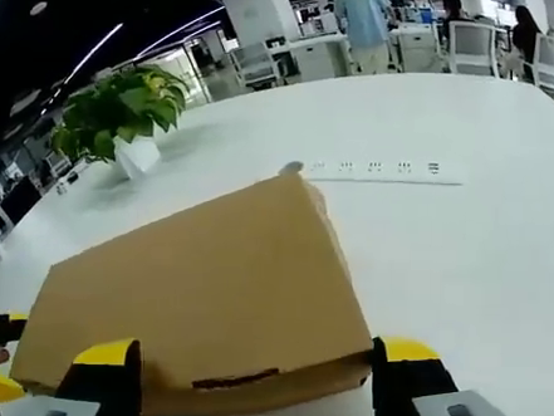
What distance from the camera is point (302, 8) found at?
4.538 m

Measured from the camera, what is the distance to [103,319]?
0.133 m

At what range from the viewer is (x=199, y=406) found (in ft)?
0.377

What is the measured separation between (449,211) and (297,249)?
20.8 centimetres

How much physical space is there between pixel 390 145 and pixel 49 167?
5860mm

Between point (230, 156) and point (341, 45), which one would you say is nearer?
point (230, 156)

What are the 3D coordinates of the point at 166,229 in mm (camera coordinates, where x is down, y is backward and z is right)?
(16, -190, -84)

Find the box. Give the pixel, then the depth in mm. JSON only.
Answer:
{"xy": [191, 294], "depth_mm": 133}

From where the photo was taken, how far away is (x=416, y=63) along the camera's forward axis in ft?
6.830

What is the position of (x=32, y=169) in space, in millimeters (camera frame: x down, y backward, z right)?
(-988, -3849, -5245)

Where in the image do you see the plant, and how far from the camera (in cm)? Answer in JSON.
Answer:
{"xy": [119, 112], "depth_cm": 49.4}

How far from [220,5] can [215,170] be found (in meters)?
5.811

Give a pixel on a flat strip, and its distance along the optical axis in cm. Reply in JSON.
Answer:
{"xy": [386, 170], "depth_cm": 33.2}

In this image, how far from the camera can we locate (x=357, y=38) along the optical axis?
2.025 m

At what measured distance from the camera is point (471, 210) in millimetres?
235

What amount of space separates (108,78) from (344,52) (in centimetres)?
302.4

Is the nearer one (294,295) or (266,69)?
(294,295)

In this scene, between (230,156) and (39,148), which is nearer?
(230,156)

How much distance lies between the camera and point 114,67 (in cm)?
451.7

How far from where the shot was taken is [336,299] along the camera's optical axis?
0.358 ft
